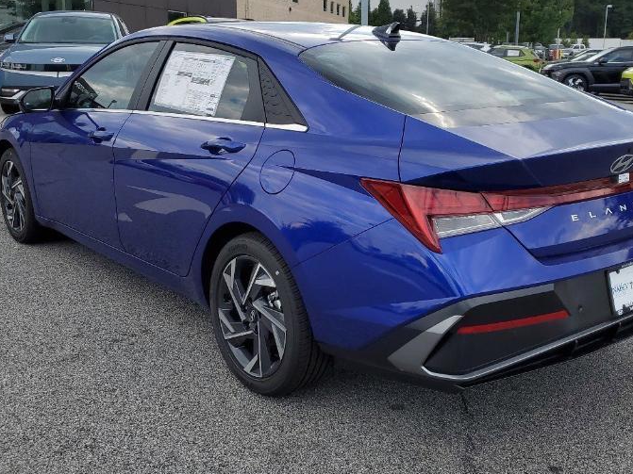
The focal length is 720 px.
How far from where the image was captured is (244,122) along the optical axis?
2998 millimetres

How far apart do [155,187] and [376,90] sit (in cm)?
123

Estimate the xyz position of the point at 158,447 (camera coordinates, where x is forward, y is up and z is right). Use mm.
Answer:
(2649, -761, -570)

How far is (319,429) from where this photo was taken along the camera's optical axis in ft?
9.09

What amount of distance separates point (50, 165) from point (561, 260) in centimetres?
325

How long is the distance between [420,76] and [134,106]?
155 cm

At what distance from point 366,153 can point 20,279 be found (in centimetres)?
286

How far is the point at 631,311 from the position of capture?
2.53 metres

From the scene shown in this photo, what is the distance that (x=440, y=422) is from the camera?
2821mm

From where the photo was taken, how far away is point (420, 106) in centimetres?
266

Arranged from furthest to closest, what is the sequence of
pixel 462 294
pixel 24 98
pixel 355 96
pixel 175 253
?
pixel 24 98 > pixel 175 253 > pixel 355 96 > pixel 462 294

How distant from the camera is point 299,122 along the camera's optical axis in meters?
2.76

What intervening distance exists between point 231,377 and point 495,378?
128 centimetres

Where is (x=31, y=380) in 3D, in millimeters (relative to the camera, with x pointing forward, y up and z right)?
(3157, -617, -1229)

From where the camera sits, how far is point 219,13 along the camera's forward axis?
128ft

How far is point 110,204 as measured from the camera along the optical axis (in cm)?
381

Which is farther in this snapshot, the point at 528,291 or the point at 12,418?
the point at 12,418

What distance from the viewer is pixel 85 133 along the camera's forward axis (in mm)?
4010

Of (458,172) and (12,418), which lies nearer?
(458,172)

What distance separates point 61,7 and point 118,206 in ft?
77.6

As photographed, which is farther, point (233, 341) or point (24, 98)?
point (24, 98)

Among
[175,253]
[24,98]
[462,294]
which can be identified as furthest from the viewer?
[24,98]

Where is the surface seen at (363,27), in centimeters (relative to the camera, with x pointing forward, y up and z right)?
(362, 107, 24)
